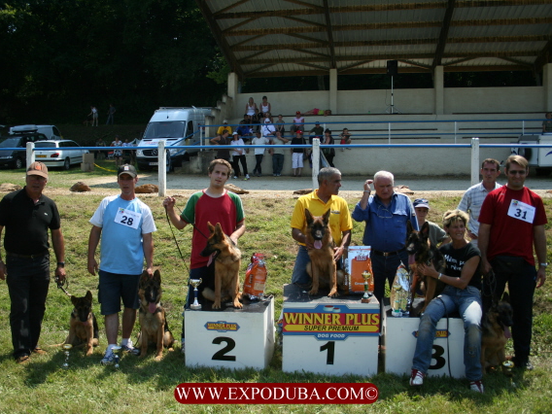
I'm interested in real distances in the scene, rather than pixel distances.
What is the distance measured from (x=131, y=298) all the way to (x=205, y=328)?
2.86 feet

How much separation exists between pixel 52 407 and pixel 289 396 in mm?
1972

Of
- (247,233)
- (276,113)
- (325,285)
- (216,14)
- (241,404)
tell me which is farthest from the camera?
(276,113)

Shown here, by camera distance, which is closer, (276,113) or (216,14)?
(216,14)

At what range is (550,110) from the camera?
20.4 meters

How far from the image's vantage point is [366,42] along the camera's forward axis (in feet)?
64.9

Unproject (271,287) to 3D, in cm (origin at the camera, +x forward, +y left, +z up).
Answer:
(732, 6, -112)

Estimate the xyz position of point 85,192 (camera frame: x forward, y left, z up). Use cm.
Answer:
(1161, 423, 31)

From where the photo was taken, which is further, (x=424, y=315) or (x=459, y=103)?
(x=459, y=103)

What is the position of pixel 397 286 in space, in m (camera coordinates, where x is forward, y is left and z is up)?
(4.93, -1.15, -0.74)

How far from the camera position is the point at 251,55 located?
21.0 metres

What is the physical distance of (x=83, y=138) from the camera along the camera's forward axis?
35.0 m

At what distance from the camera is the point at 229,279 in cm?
529

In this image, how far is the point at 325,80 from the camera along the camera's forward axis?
105 feet

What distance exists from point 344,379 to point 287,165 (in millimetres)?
13200

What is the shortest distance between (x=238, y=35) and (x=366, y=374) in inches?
661

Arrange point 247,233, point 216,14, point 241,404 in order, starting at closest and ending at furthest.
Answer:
point 241,404 → point 247,233 → point 216,14

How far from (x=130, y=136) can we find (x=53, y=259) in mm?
27881

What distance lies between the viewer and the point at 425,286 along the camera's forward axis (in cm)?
530

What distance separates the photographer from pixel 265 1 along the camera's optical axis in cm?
1788

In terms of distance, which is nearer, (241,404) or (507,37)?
(241,404)

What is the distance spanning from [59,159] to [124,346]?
18.1 metres

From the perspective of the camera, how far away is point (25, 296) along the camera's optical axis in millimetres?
5413
